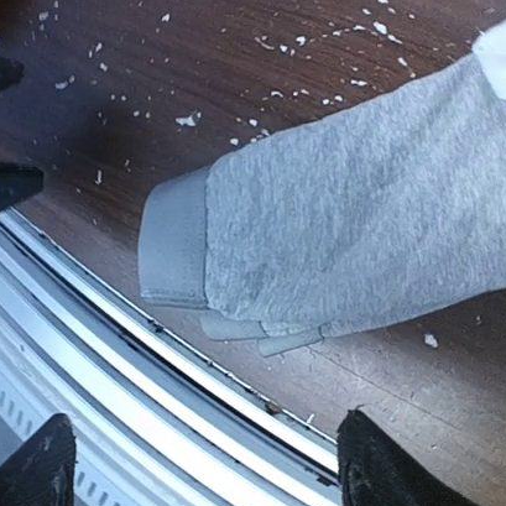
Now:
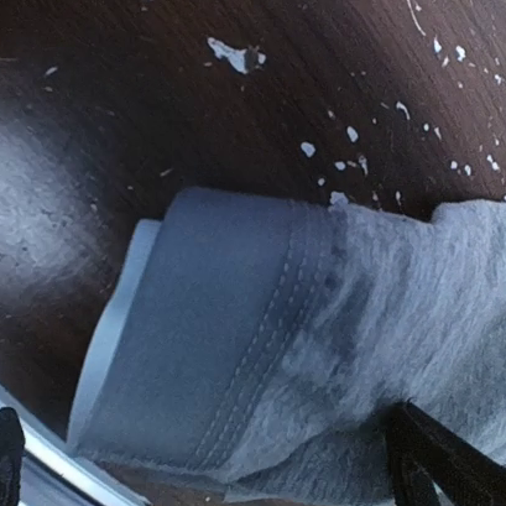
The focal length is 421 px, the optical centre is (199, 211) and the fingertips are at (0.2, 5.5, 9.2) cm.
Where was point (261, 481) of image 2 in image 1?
[233, 309]
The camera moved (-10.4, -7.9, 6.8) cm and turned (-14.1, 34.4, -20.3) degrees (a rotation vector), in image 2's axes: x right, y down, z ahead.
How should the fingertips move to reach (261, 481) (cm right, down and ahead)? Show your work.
Same point in image 1: (233, 309)
Lens distortion: too large to triangulate
Depth by eye ≈ 8.4 cm
Right of the camera ≈ 1.4 cm
Down from the camera ≈ 6.3 cm
Offset = (right, down, depth) - fingertips = (1.4, 6.3, 8.4) - (0.2, 5.5, 9.2) = (1.2, 0.8, -0.8) cm
Between the fingers? yes
